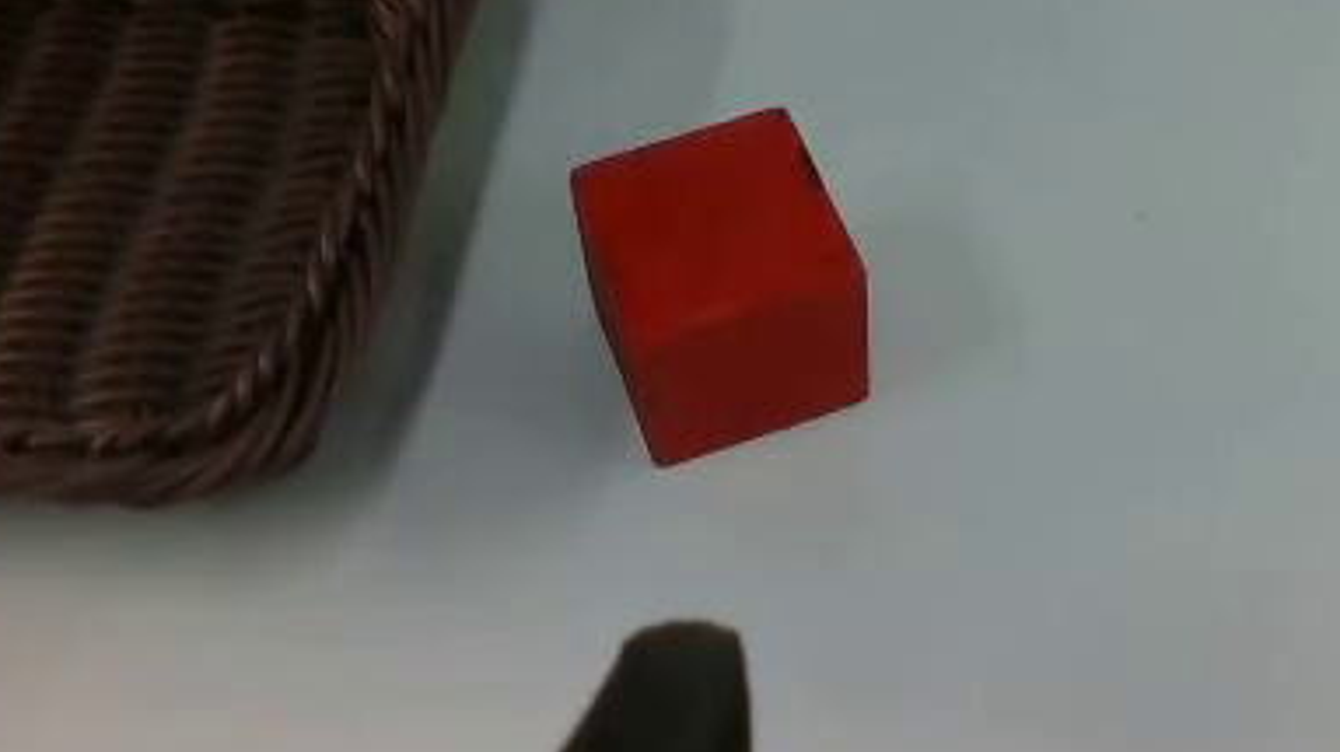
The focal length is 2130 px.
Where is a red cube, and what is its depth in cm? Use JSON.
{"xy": [725, 271], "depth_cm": 42.9}
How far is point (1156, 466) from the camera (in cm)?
45.2
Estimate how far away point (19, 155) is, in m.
0.506
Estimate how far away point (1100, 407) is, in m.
0.462
